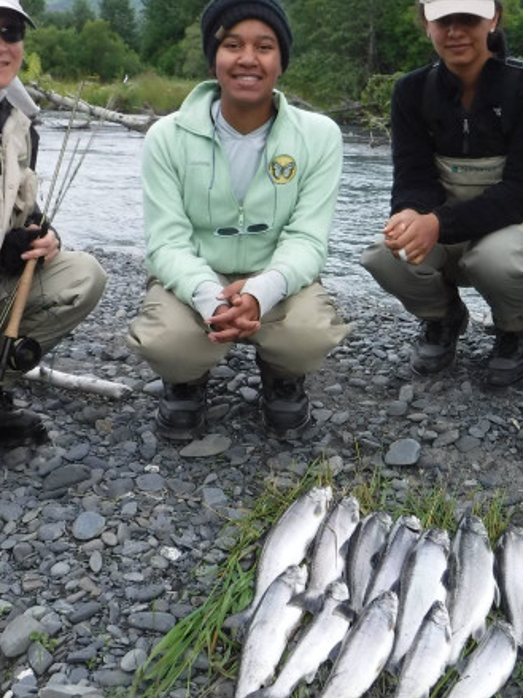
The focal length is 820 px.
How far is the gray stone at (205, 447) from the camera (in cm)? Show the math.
Edge pixels: (179, 452), (231, 442)
Real size ≈ 28.2 cm
Size in the image = sqrt((231 - 179)^2 + (452 - 442)^2) = 53 px
Distance from the camera = focal length * real size / size in the image = 820 * 28.2 / 53 = 436.3 cm
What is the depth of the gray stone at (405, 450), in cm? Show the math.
Edge pixels: (385, 453), (421, 453)
Real size ≈ 19.3 cm
Size in the image = 421 - 385 = 36 px
Distance from the camera = focal length * real size / size in the image = 820 * 19.3 / 36 = 439.6 cm
